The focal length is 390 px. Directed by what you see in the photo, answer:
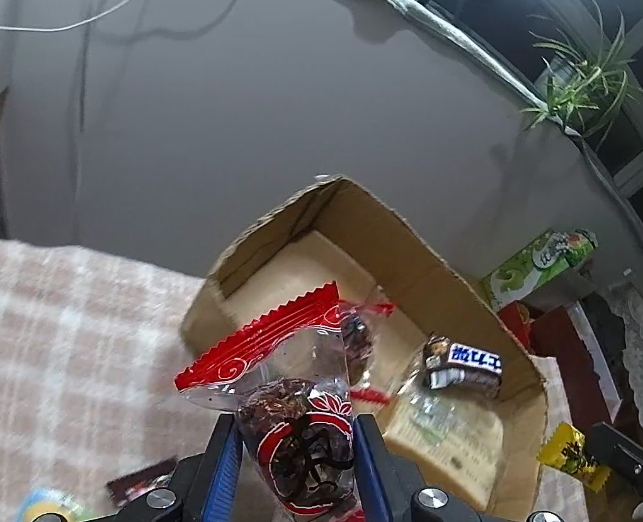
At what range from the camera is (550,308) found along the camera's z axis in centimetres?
87.5

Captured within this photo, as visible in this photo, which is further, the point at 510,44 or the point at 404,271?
the point at 510,44

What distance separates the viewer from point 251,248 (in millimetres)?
234

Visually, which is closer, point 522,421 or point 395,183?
point 522,421

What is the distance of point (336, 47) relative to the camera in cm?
49.6

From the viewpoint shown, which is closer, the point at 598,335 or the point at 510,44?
the point at 510,44

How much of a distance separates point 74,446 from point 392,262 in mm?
265

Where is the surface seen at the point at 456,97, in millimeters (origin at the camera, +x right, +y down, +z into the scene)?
(218, -272, 565)

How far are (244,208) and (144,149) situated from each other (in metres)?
0.219

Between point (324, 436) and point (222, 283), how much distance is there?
0.149m

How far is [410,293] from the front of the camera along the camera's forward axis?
323 mm

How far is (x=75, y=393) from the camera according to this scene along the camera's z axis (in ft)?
0.545

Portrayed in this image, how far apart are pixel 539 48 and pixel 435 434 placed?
0.746 m

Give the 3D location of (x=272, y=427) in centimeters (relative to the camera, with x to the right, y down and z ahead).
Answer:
(-1.4, 4.7, 10.1)

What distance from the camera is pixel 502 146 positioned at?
0.642 meters

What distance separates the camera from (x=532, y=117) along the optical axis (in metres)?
0.588

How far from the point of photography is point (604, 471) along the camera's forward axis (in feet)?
0.532

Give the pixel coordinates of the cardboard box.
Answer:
(430, 247)
